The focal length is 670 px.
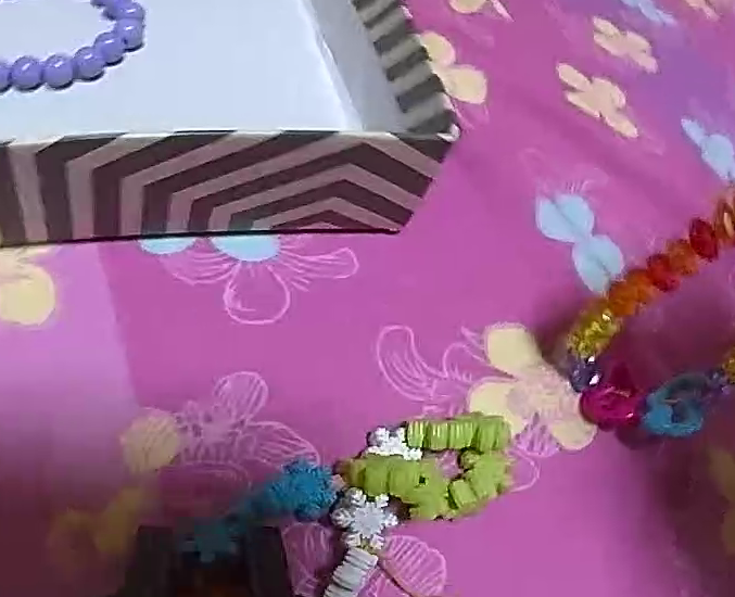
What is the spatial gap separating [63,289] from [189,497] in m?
0.057

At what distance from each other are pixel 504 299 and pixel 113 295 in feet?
0.335

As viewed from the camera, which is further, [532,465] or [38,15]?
[38,15]

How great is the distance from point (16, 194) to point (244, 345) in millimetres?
61

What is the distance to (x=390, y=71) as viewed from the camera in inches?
7.04

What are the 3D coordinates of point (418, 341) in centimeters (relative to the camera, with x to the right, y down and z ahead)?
(1.3, 1.0, 16.5)

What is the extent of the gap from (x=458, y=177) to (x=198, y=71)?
8.4 cm

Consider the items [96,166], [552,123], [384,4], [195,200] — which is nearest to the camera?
[96,166]

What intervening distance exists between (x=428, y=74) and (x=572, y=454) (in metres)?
0.101

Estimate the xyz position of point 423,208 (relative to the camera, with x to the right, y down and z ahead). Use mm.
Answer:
(16, -25, 189)

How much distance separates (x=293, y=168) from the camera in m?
0.143

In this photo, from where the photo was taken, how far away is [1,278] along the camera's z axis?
0.138 metres

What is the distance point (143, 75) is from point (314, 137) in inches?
3.08

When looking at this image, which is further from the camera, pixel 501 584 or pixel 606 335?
pixel 606 335

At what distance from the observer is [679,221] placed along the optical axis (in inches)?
9.15

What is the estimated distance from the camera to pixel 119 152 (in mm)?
124

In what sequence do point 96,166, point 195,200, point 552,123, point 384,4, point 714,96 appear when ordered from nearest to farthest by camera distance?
point 96,166
point 195,200
point 384,4
point 552,123
point 714,96

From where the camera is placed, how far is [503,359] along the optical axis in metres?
0.171

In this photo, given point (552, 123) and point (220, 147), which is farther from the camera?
point (552, 123)

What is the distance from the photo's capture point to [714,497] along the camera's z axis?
0.173 m

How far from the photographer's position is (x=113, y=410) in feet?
0.430

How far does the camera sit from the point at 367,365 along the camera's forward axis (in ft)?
0.515

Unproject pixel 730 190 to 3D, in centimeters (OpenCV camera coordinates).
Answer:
(16.3, -5.1, 26.4)
